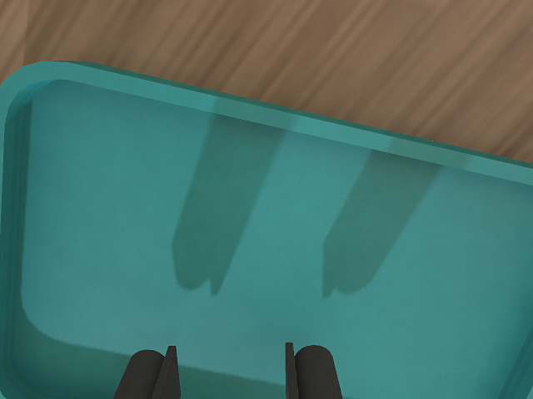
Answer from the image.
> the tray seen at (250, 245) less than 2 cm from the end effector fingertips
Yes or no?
No.
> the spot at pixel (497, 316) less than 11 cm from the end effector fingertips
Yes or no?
Yes.
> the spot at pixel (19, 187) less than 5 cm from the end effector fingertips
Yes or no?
No.
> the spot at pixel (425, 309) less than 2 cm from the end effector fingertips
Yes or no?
No.
